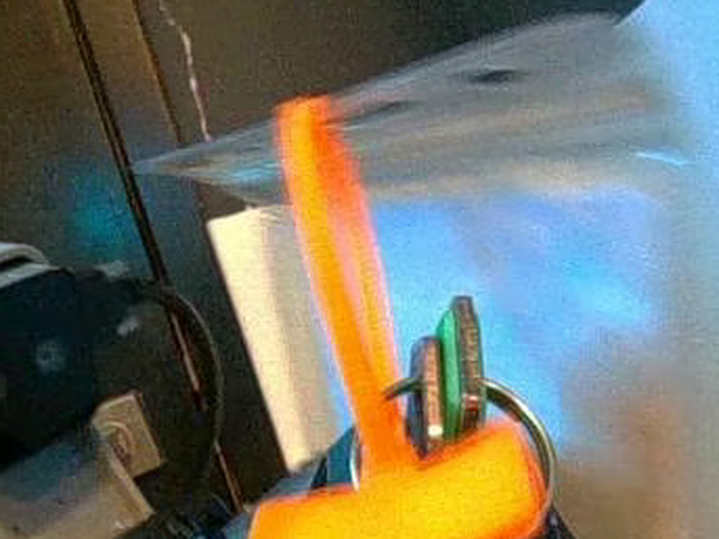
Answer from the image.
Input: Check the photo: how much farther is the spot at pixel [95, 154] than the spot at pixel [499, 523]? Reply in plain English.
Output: The spot at pixel [95, 154] sits deeper in the scene than the spot at pixel [499, 523], by 630 millimetres.
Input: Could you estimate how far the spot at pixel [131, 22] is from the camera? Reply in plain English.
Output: The range from the camera to the spot at pixel [131, 22] is 714 millimetres.
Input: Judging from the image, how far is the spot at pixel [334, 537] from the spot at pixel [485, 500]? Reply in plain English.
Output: The 3D distance between the spot at pixel [334, 537] and the spot at pixel [485, 500] comes to 13 millimetres.
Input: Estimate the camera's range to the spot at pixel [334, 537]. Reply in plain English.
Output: The spot at pixel [334, 537] lies at roughly 72 millimetres from the camera.
